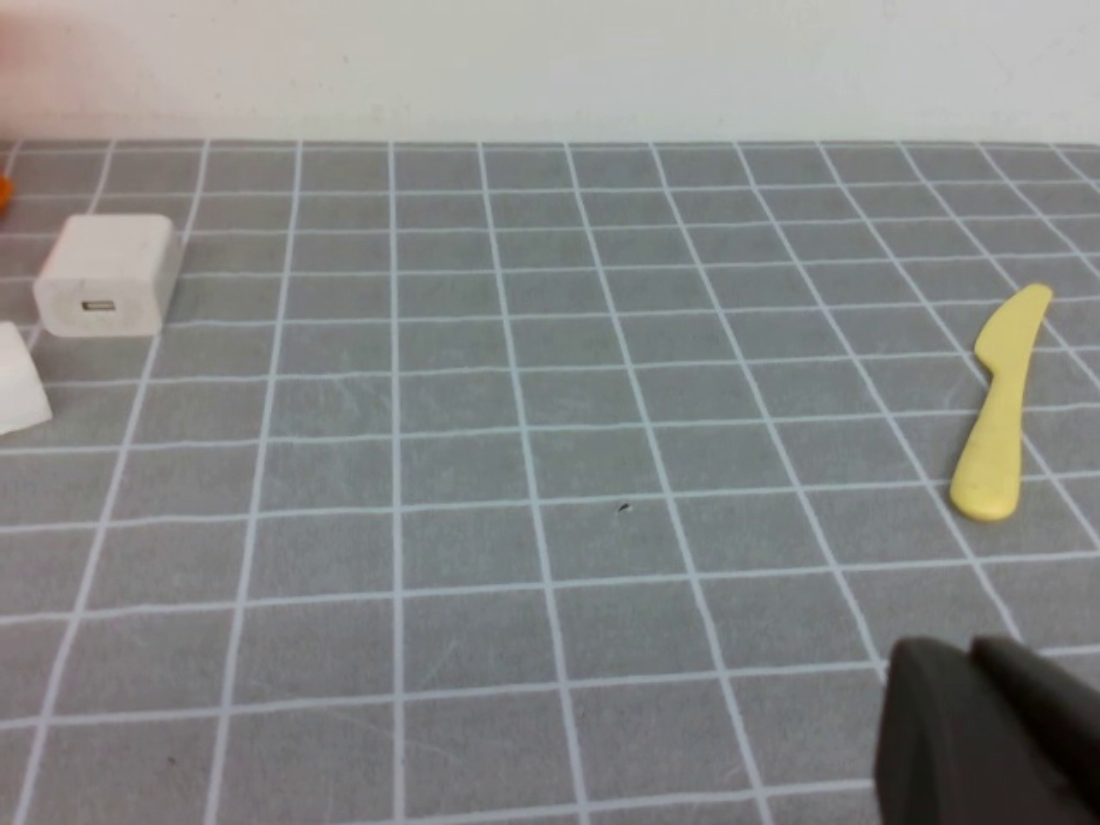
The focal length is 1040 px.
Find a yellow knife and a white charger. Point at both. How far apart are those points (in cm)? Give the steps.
Yellow knife: at (987, 473), depth ≈ 40.4 cm
White charger: at (105, 284), depth ≈ 42.5 cm
Difference across the image ≈ 35.6 cm
Depth difference = 42.5 - 40.4 = 2.1 cm
Total distance = sqrt(difference across the image^2 + depth difference^2) = sqrt(35.6^2 + 2.1^2) = 35.7 cm
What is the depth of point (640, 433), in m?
0.414
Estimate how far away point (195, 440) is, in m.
0.393
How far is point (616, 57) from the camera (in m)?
0.588
